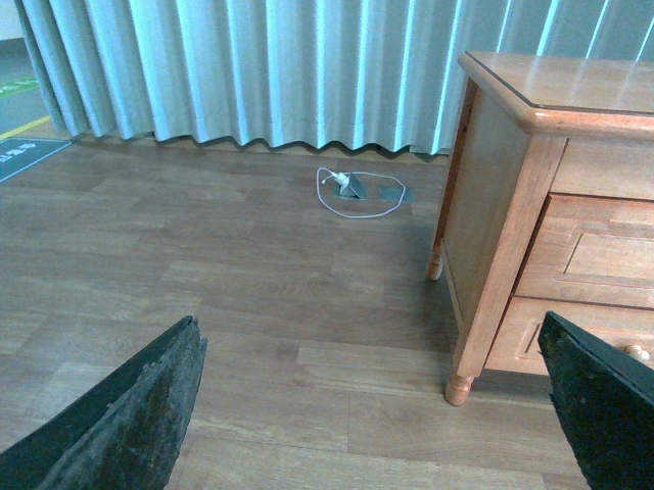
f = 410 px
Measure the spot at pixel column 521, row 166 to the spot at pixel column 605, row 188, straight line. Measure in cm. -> 9.8 centimeters.
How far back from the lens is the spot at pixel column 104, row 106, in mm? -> 1748 millimeters.
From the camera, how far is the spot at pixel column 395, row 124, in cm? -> 167.8 centimeters.
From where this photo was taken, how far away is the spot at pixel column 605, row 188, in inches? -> 17.6 inches.
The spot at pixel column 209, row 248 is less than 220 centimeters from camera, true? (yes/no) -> Yes.
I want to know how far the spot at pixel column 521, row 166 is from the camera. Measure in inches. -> 17.5 inches.
